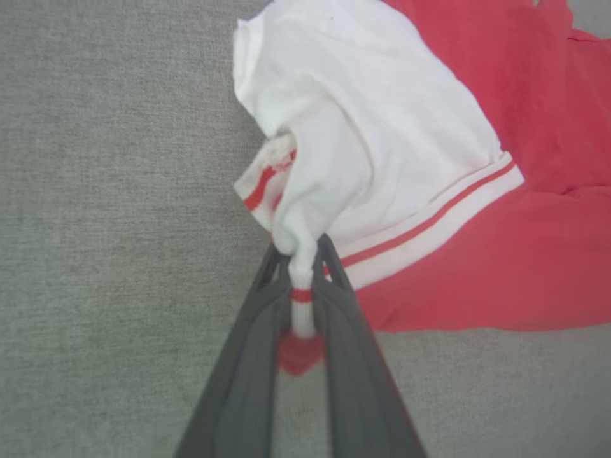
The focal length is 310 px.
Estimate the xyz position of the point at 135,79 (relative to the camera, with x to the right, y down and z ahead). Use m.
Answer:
(-0.081, -0.072, 0.146)

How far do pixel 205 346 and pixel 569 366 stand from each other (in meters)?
0.23

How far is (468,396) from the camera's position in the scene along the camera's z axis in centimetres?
17.5

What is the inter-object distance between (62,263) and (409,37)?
0.20 metres

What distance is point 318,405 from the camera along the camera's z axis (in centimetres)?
15.0

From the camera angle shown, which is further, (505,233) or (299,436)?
(505,233)

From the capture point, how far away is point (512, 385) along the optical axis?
0.18 m

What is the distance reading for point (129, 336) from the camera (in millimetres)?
131

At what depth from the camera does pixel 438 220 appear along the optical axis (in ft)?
0.53

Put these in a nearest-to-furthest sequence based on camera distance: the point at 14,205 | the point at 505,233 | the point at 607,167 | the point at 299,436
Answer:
the point at 14,205 → the point at 299,436 → the point at 505,233 → the point at 607,167

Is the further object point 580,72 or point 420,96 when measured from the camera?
point 580,72

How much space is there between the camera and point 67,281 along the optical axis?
0.418ft

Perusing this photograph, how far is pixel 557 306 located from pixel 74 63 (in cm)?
30.0

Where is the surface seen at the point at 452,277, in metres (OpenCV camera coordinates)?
(0.080, 0.026, 0.168)

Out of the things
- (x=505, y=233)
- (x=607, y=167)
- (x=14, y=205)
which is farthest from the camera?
(x=607, y=167)

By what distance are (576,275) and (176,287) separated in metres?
0.24

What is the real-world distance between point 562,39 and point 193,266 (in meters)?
0.29

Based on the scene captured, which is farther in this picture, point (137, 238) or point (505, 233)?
point (505, 233)

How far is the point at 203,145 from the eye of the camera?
149 millimetres

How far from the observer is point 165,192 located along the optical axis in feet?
0.46

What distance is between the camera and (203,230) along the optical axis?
14.3 cm

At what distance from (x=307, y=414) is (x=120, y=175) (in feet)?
0.46

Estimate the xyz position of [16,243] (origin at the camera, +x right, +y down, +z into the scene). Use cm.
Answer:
(-11.7, 0.6, 12.5)
